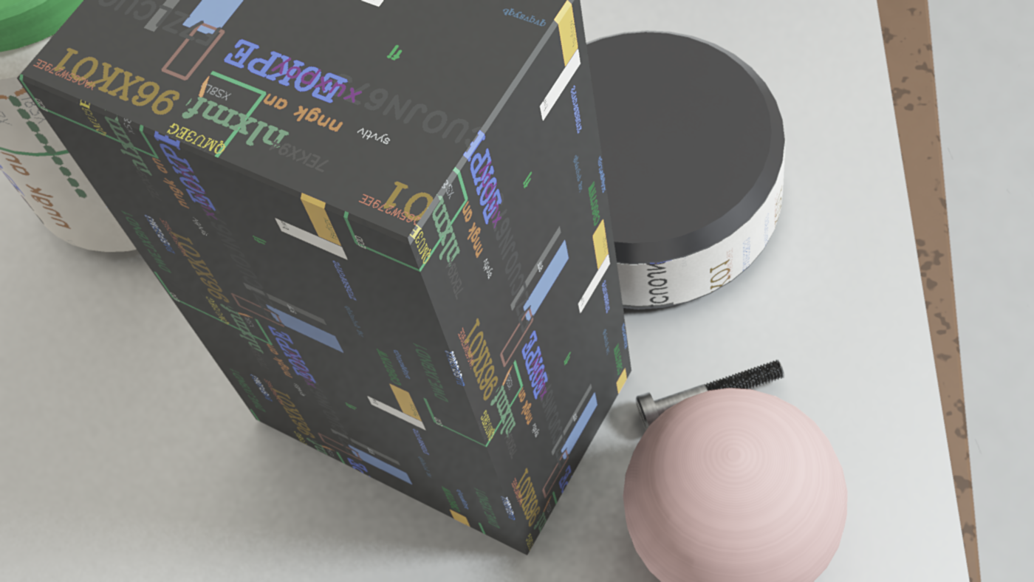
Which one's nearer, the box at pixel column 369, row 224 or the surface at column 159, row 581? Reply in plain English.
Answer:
Measured from the camera, the closer of the box at pixel column 369, row 224 and the surface at column 159, row 581 is the box at pixel column 369, row 224.
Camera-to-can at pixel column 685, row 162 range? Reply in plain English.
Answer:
The depth of the can at pixel column 685, row 162 is 15.9 inches.
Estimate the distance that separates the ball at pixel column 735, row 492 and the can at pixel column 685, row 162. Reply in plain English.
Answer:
The actual distance between the ball at pixel column 735, row 492 and the can at pixel column 685, row 162 is close to 4.4 inches.
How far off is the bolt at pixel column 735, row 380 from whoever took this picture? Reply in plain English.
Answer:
The camera sees the bolt at pixel column 735, row 380 at a depth of 15.6 inches.
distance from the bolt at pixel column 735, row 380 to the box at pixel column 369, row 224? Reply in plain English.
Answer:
The real-world distance between the bolt at pixel column 735, row 380 and the box at pixel column 369, row 224 is approximately 6.9 inches.
